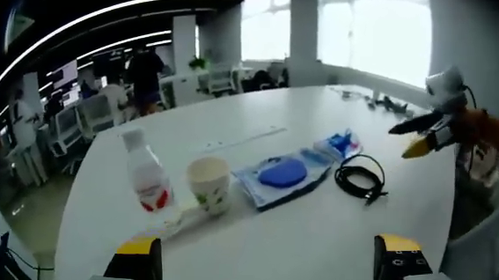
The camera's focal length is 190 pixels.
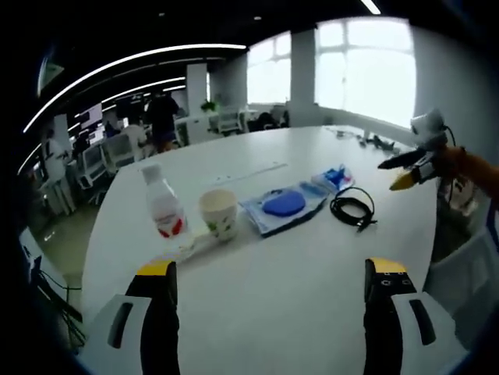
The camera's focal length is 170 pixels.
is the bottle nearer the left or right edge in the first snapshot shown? left
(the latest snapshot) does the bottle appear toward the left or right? left
